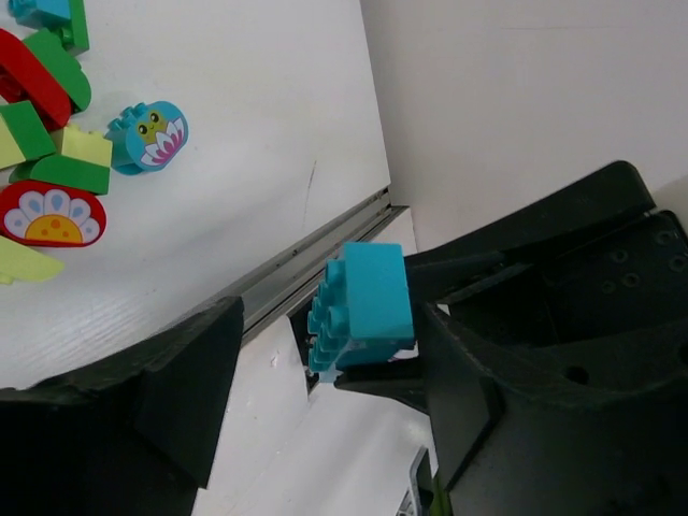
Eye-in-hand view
1. the spot at pixel (327, 171) further than 1000 millimetres from cam
Return a boolean.
False
2. What's the distance from my viewpoint to the spot at pixel (541, 270), in mm? Reply in plain English.
I'd estimate 178 millimetres.
3. I'd like to know which is nearer the camera: the spot at pixel (510, 385) or the spot at pixel (341, 266). Reply in plain English.
The spot at pixel (510, 385) is nearer.
4. Checking: how far is the spot at pixel (665, 477) from my camera right now, in mm? Reply in plain English.
It's about 38 millimetres away.
5. what is distance of the spot at pixel (457, 461) to the camera
Give it in mm. Reply in plain English.
The camera is 93 millimetres from the spot at pixel (457, 461).
